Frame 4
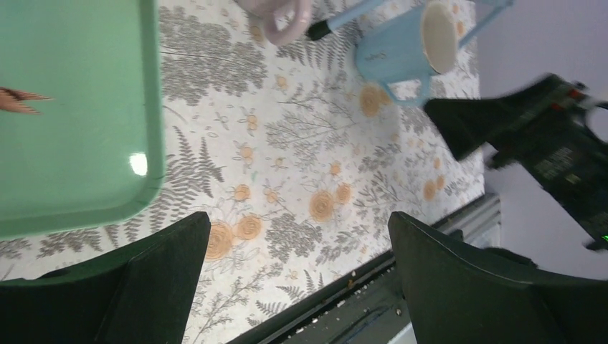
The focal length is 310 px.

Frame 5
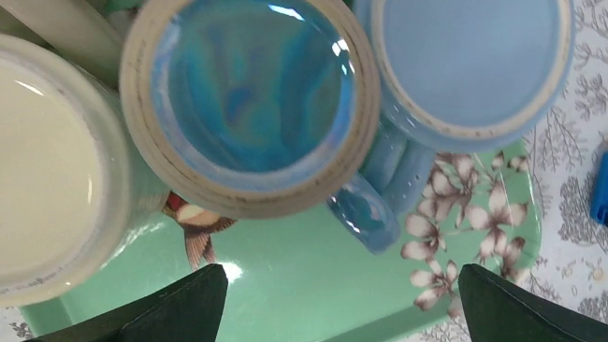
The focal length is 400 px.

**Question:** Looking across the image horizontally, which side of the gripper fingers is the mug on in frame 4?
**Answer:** right

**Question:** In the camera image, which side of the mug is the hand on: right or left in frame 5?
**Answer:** right

